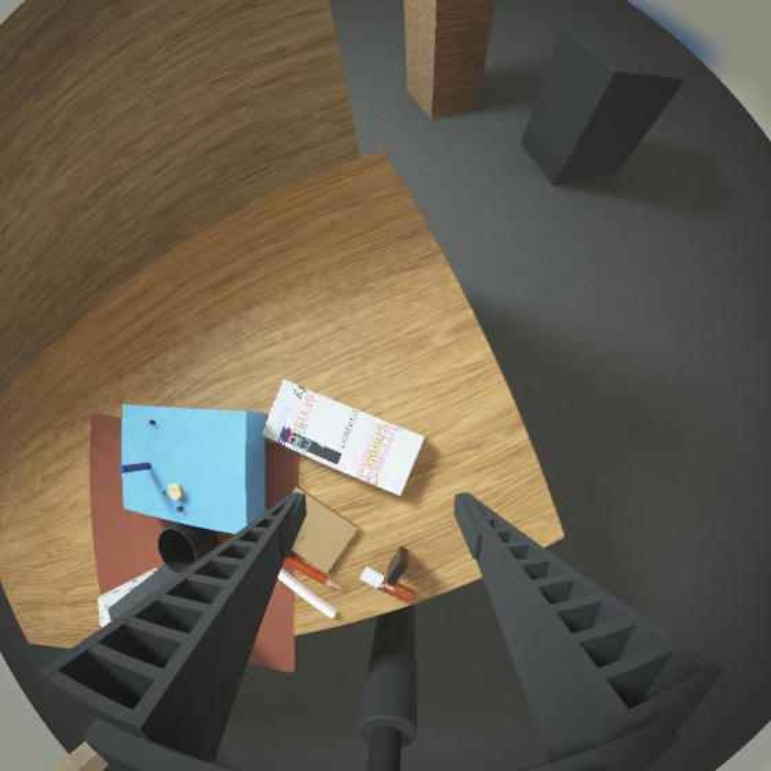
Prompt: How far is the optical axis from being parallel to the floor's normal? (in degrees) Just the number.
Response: 7

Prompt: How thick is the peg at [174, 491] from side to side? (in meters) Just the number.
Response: 0.019

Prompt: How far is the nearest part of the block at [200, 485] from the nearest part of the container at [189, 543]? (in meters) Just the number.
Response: 0.007

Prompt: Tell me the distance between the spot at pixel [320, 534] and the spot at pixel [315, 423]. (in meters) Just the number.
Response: 0.133

